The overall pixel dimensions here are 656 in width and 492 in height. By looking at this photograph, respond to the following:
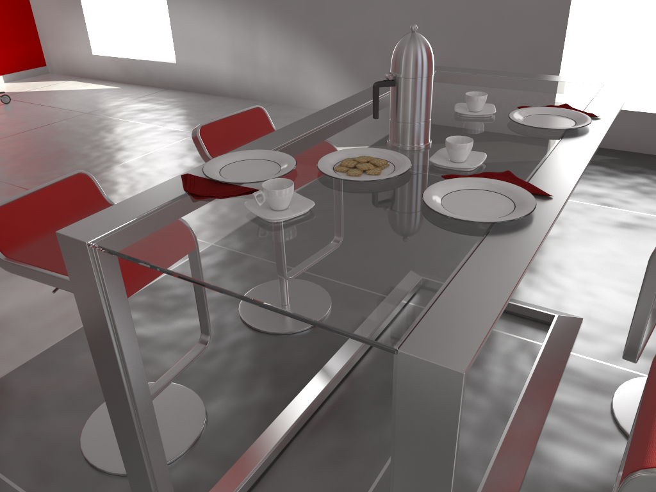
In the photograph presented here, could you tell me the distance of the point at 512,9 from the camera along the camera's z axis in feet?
13.9

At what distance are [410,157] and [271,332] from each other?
4.16ft

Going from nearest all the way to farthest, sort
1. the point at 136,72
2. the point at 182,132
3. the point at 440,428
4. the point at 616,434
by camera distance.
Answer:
the point at 440,428 → the point at 616,434 → the point at 182,132 → the point at 136,72

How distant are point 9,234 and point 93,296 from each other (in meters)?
0.64

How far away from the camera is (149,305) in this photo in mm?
2628

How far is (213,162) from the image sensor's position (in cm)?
134

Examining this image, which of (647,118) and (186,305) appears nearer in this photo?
(186,305)

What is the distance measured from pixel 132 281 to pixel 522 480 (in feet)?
4.21

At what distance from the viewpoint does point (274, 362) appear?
7.36ft

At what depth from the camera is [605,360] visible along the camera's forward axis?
86.4 inches

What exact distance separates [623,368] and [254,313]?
1.50 m

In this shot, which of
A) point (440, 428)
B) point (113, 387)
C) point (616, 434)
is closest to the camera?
point (440, 428)

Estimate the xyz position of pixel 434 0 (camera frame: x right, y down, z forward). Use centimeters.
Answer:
(84, -195, 450)

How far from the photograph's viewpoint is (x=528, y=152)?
54.0 inches

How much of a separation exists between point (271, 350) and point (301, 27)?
3.80 metres

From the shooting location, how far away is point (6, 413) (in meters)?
2.05

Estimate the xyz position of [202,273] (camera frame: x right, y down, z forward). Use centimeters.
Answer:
(-20, 4, 92)

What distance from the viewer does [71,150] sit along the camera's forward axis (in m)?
4.64

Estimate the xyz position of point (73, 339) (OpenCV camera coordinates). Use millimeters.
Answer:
(-1080, 399, 2416)

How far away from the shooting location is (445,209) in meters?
1.10

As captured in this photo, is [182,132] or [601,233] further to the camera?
[182,132]

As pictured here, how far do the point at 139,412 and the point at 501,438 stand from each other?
1148 millimetres

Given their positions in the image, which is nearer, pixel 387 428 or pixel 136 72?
pixel 387 428
